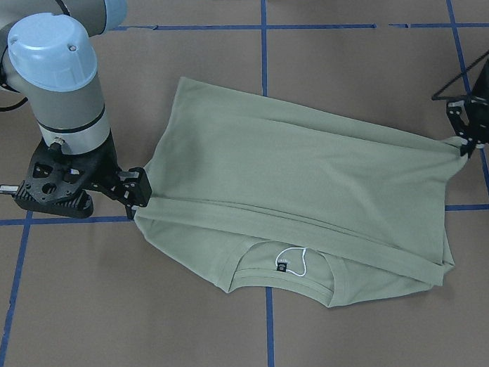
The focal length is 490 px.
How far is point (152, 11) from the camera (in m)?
1.009
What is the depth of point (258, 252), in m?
0.806
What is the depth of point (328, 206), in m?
0.837
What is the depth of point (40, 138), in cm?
87.6
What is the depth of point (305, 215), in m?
0.821
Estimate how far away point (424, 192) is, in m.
0.848
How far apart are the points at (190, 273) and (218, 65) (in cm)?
40.6
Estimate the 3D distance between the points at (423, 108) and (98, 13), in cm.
59.5
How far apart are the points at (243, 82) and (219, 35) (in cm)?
12.0
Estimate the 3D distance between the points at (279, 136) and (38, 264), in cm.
44.9
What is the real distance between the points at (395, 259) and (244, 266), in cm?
24.8
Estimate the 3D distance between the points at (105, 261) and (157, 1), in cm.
54.4
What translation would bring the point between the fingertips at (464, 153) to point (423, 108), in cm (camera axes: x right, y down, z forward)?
-4.8, -8.6, 9.2
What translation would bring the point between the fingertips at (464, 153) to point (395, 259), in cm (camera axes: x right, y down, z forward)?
-12.9, 17.3, -4.5
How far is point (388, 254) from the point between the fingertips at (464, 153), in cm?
22.1
